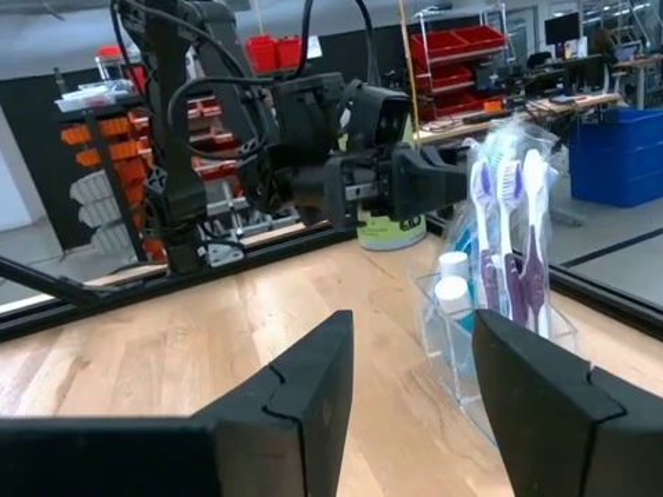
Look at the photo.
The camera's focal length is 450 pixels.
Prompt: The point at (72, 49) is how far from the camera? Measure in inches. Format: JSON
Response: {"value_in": 185.2}

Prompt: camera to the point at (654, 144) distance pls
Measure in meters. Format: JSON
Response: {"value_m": 2.818}

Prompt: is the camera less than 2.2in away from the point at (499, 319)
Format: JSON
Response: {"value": false}

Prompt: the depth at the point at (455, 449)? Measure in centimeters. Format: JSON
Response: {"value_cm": 29.2}

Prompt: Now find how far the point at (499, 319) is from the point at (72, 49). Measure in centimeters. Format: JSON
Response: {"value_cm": 567.6}

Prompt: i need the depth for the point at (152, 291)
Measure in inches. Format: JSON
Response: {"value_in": 26.5}

